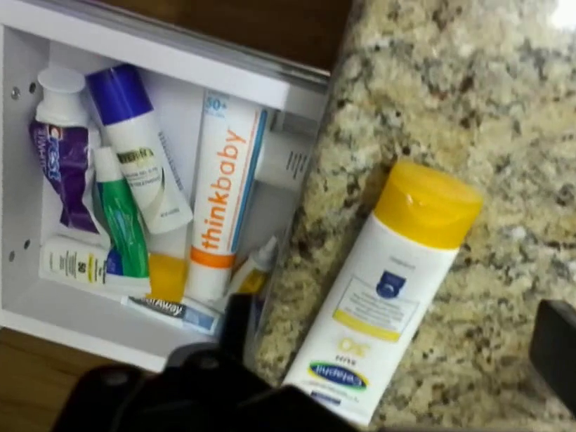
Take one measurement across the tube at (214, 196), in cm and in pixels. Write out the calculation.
Actual span: about 3.9 cm
Edge pixels: (196, 194), (247, 200)
Span in pixels = sqrt((247 - 196)^2 + (200 - 194)^2) = 51 px
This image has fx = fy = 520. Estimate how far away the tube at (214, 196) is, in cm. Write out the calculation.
Distance = focal length * actual span / span in pixels = 520 * 3.9 / 51 = 39.8 cm
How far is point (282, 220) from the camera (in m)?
0.39
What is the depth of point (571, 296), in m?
0.27
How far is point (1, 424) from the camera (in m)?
1.67
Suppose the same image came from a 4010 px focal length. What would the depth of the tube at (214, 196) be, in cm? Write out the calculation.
Distance = focal length * actual span / span in pixels = 4010 * 3.9 / 51 = 306.6 cm
